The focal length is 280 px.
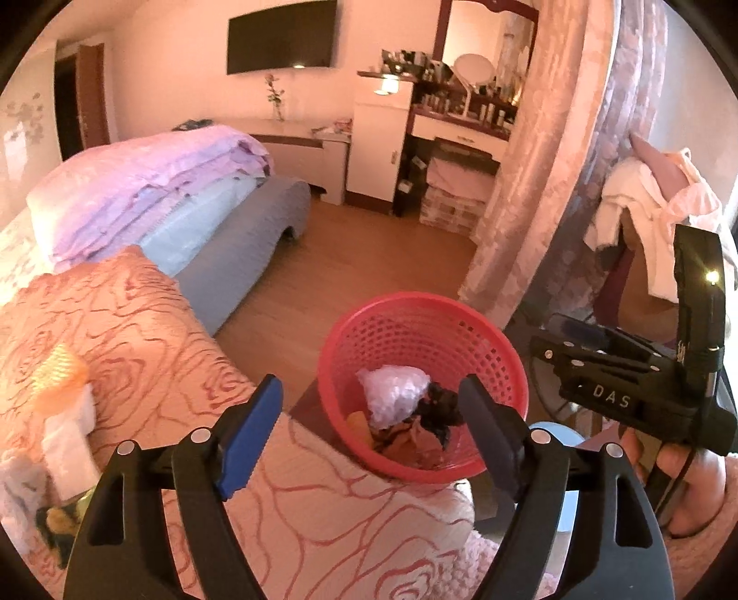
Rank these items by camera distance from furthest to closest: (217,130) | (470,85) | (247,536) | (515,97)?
1. (515,97)
2. (470,85)
3. (217,130)
4. (247,536)

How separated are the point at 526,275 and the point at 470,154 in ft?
3.524

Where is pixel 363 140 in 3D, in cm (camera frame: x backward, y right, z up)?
(-127.2, -2.6, 84.7)

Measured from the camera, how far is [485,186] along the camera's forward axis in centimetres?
131.5

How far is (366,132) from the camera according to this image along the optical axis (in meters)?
1.234

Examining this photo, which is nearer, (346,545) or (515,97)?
(346,545)

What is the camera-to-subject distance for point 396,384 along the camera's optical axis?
32.5 cm

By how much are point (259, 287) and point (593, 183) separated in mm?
1175

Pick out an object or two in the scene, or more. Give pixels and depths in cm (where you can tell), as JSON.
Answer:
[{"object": "orange scrap", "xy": [358, 423]}, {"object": "rose-patterned bedspread", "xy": [139, 351], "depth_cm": 17.2}, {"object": "basket", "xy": [480, 323], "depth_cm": 30.4}]

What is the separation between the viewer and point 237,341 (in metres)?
0.883

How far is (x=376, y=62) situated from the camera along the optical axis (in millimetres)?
1246

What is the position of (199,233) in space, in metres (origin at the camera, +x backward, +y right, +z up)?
(-0.753, -0.529, 0.229)

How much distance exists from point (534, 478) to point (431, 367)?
0.319 m

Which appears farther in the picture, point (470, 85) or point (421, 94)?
point (421, 94)

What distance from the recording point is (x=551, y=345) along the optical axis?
0.468 feet

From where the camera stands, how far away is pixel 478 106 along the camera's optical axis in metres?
1.161

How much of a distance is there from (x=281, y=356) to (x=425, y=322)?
65.8 centimetres

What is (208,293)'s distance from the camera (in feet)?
2.557
